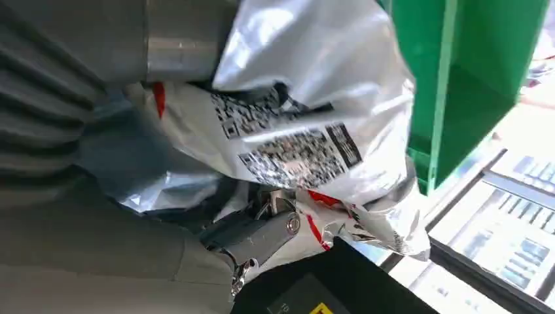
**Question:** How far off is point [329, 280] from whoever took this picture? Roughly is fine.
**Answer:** 25 cm

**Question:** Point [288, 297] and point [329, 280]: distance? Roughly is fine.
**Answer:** 4 cm

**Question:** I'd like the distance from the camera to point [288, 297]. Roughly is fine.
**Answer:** 24 cm

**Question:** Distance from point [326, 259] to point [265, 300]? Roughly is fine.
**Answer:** 7 cm

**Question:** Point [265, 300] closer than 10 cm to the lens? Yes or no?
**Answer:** no

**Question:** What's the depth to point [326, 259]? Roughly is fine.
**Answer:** 26 cm

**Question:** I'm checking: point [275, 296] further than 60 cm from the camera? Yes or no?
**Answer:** no

